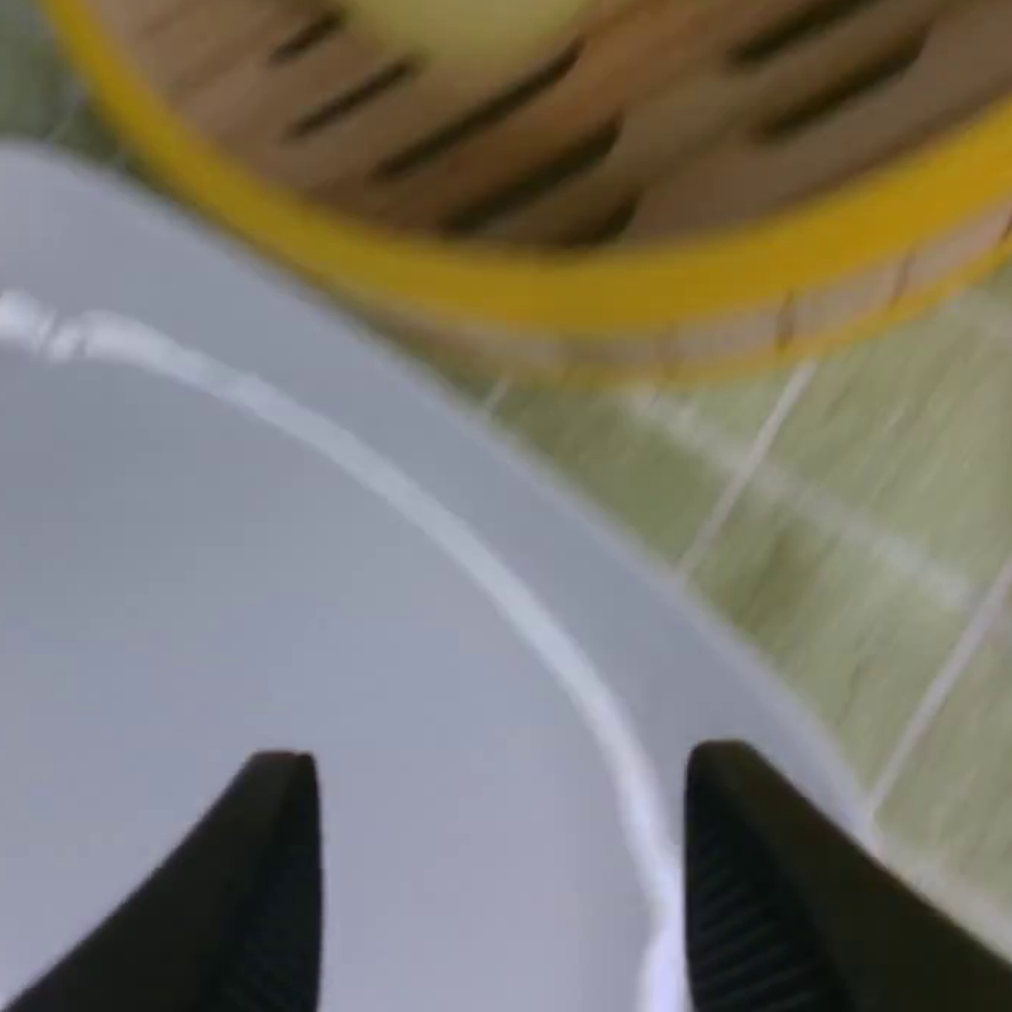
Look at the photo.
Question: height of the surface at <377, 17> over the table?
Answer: 37 mm

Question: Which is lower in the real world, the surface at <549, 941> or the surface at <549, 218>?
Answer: The surface at <549, 941>

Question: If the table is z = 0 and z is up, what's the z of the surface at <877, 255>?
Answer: 65 mm

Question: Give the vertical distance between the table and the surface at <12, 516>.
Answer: 0 mm

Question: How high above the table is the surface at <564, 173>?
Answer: 31 mm

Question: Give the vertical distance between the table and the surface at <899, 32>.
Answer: 38 mm

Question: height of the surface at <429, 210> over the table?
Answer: 35 mm

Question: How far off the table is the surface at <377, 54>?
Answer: 33 mm

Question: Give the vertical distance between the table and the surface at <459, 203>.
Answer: 34 mm

